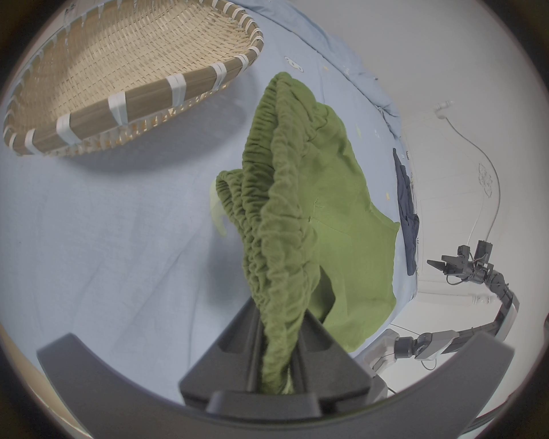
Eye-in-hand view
Operator: Depth to pixel (x=227, y=233), please. Tell me briefly.
Robot: In this image, the depth of pixel (x=227, y=233) is roughly 13.4 centimeters.
Operator: How far away does pixel (x=193, y=109) sit from the point where this was shot? Tell me briefly.
Robot: Looking through the camera, pixel (x=193, y=109) is about 12.0 centimeters away.
Operator: Camera distance of pixel (x=401, y=231)? Tell me briefly.
Robot: The distance between the lens and pixel (x=401, y=231) is 47.9 centimeters.
Operator: i need the depth for pixel (x=188, y=174)
Tell me briefly.
Robot: Pixel (x=188, y=174) sits 11.8 centimeters from the camera.
Operator: Not the pixel distance, the real one: how far is pixel (x=176, y=286) from pixel (x=409, y=247)? Tell me briefly.
Robot: The direct distance between pixel (x=176, y=286) and pixel (x=409, y=247) works out to 78.9 centimeters.
Operator: Pixel (x=193, y=163) or pixel (x=409, y=247), farther from camera? Tell me briefly.
Robot: Between pixel (x=193, y=163) and pixel (x=409, y=247), the one lying at greater depth is pixel (x=409, y=247).
